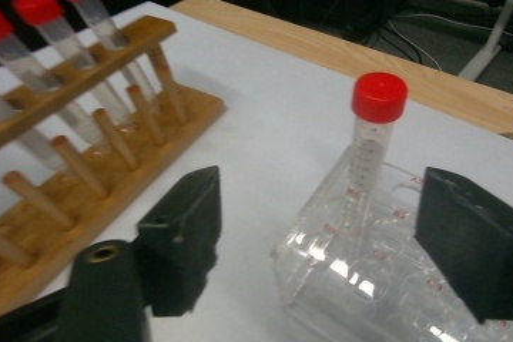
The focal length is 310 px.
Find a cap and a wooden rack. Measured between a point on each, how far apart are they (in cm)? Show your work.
Cap: pixel (381, 89), depth ≈ 11.8 cm
Wooden rack: pixel (43, 247), depth ≈ 20.8 cm
Offset in the image plane ≈ 21.8 cm
Depth offset = 20.8 - 11.8 = 9.0 cm
Distance = sqrt(offset in the image plane^2 + depth offset^2) = sqrt(21.8^2 + 9.0^2) = 23.6 cm
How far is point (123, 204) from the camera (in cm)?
23.8
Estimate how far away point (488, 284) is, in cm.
6.9
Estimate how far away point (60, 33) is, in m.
0.20
